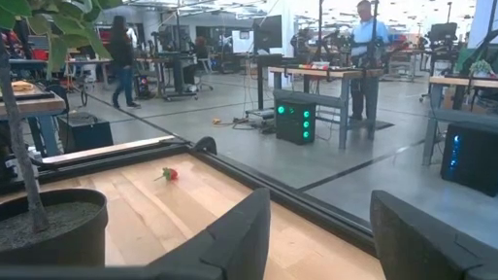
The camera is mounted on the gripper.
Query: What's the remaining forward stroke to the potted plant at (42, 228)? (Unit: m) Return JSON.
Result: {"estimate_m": 0.172}
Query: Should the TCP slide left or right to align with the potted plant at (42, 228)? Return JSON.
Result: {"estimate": "left"}
